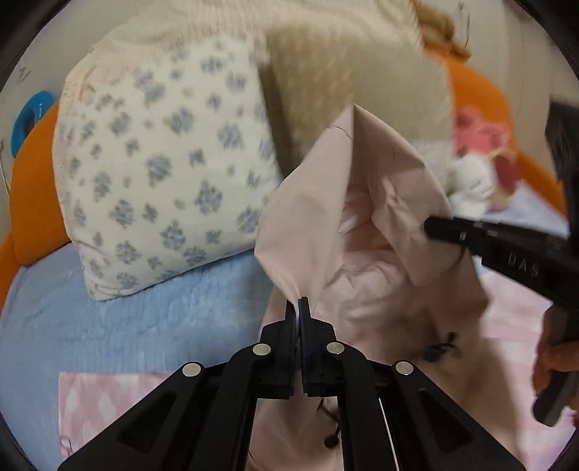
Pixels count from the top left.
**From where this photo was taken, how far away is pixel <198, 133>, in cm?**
Roughly 24.3 cm from the viewpoint.

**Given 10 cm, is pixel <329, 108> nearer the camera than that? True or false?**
False.

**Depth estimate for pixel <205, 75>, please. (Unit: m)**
0.226 m, roughly.

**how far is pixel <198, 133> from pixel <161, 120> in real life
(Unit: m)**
roughly 0.059 m

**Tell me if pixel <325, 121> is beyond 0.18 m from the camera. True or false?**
True.

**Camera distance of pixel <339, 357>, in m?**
It's 0.067 m away.

